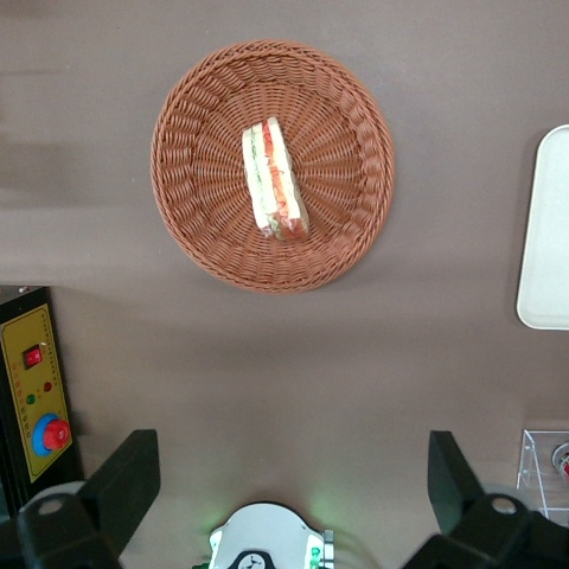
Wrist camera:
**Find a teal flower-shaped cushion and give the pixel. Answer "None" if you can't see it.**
None

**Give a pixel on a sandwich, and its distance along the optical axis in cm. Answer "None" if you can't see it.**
<275, 179>, 50.6 cm

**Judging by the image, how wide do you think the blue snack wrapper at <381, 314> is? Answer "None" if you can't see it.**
None

